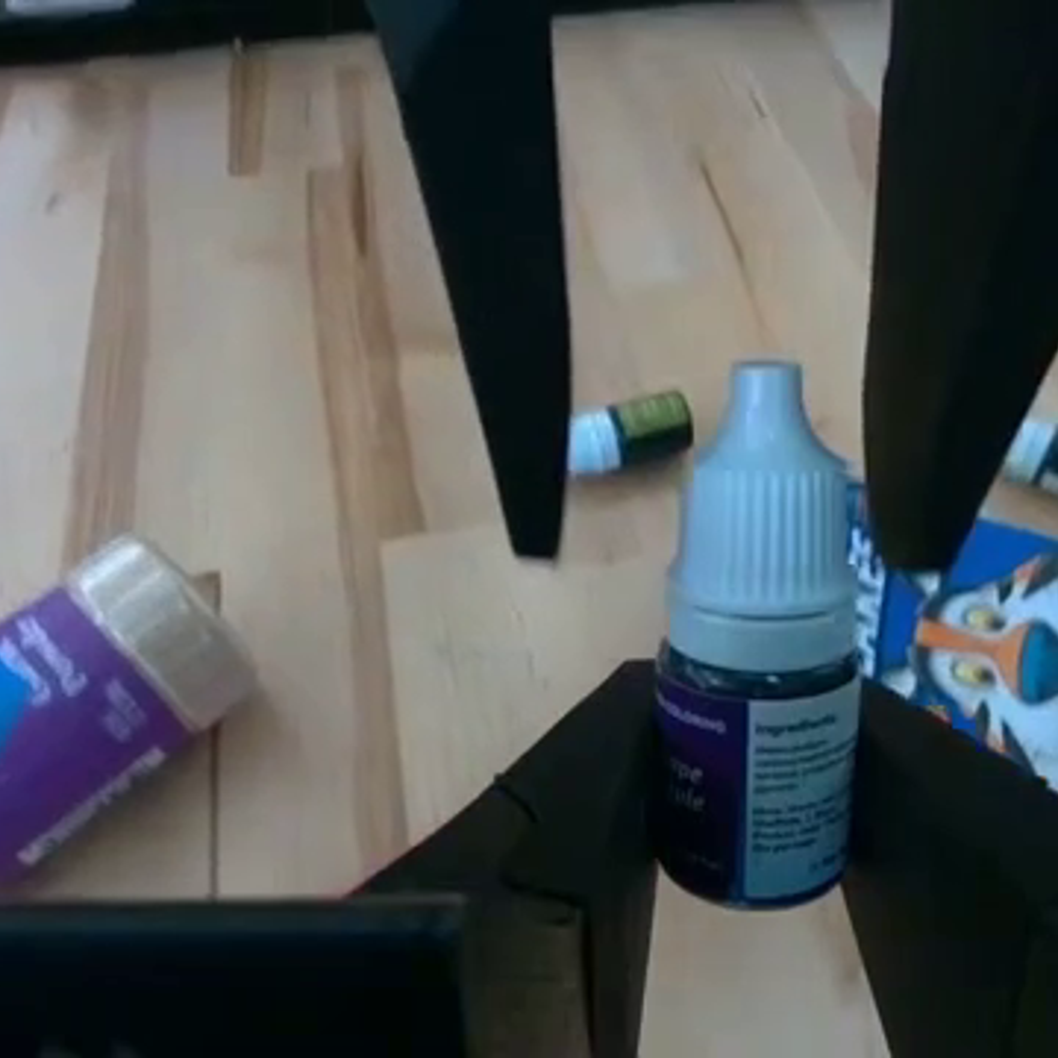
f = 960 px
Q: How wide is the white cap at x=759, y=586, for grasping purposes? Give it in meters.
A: about 0.014 m
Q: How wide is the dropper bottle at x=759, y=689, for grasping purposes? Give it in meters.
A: about 0.016 m
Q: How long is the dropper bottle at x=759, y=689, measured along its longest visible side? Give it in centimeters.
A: about 4.8 cm
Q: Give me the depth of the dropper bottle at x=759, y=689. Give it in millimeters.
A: about 81 mm
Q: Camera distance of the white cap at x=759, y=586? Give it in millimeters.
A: about 79 mm
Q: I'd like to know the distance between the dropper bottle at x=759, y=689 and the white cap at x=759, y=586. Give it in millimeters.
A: about 9 mm
